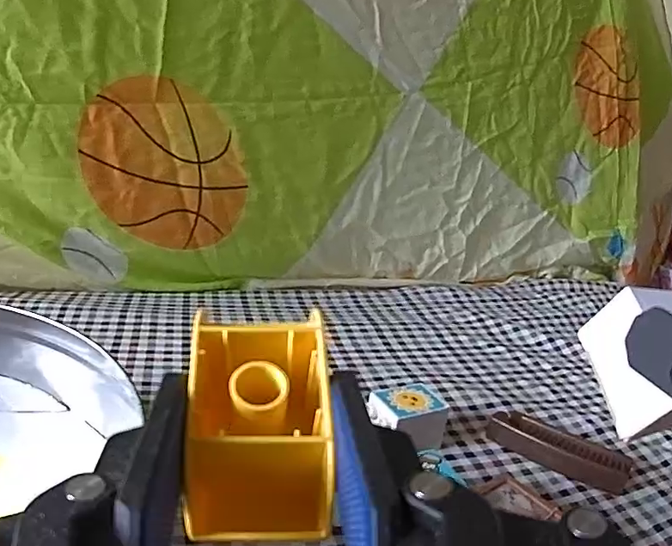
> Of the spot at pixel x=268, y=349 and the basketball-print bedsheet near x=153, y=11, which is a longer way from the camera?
the basketball-print bedsheet near x=153, y=11
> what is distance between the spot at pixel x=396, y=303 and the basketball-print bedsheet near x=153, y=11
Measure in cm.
36.4cm
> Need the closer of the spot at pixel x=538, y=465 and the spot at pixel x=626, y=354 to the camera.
the spot at pixel x=626, y=354
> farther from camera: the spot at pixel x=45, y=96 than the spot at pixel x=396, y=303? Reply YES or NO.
NO
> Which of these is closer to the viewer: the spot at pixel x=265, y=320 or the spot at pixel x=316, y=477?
the spot at pixel x=316, y=477
